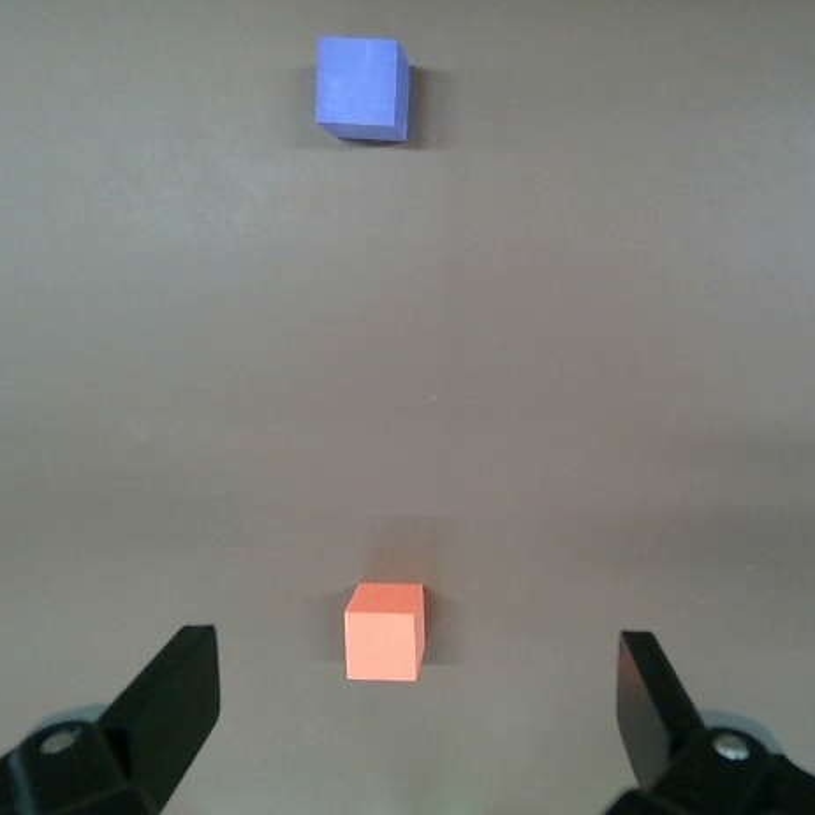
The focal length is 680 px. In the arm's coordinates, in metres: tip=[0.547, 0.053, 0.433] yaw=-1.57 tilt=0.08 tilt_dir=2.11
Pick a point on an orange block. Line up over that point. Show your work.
Orange block: pixel (384, 616)
Spot straight below the gripper: (484, 386)
Offset right in the image ≈ -0.084 m
Offset up in the image ≈ -0.192 m
Image right, in the arm's axes = (cos(yaw), sin(yaw)) = (cos(-1.57), sin(-1.57)) = (0.001, -1.000)
Image up, in the arm's axes = (-sin(yaw), cos(yaw)) = (1.000, 0.001)
Move = offset right * image right + offset up * image up = -0.084 * (0.001, -1.000) + (-0.192) * (1.000, 0.001) = (-0.192, 0.084) m
Goal = tip + move = (0.547, 0.053) + (-0.192, 0.084) = (0.355, 0.137) m
Distance to move = sqrt((-0.192)^2 + 0.084^2) = 0.210 m
Lined up before moving (within 0.02 m)? 0.210 >= 0.02, so no
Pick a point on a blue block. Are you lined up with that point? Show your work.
Blue block: pixel (361, 71)
Spot straight below the gripper: (484, 386)
Offset right in the image ≈ -0.085 m
Offset up in the image ≈ 0.241 m
Image right, in the arm's axes = (cos(yaw), sin(yaw)) = (cos(-1.57), sin(-1.57)) = (0.001, -1.000)
Image up, in the arm's axes = (-sin(yaw), cos(yaw)) = (1.000, 0.001)
Move = offset right * image right + offset up * image up = -0.085 * (0.001, -1.000) + 0.241 * (1.000, 0.001) = (0.241, 0.085) m
Goal = tip + move = (0.547, 0.053) + (0.241, 0.085) = (0.788, 0.138) m
Distance to move = sqrt(0.241^2 + 0.085^2) = 0.256 m
Lined up (within 0.02 m)? 0.256 >= 0.02, so no
